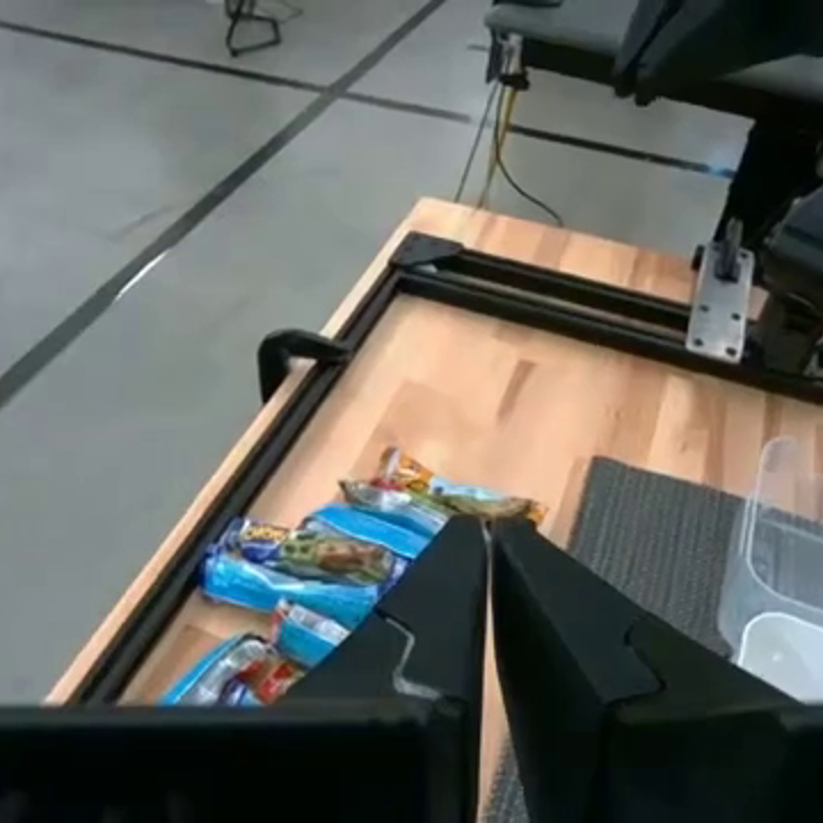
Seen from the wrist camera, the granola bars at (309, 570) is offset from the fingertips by 86 mm to the left.
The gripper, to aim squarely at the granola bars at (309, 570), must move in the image down.
